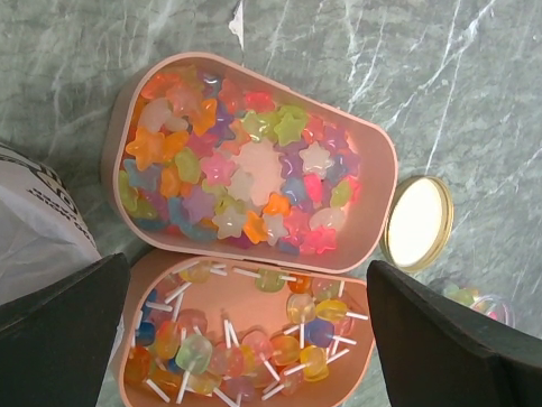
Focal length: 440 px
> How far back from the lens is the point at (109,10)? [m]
0.228 meters
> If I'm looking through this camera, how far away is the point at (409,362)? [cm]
10.6 centimeters
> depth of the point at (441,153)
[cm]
39.7 centimeters
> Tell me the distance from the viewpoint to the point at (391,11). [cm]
33.4 centimeters
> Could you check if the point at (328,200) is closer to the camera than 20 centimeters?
no
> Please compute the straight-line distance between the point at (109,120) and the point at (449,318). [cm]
20.4 centimeters
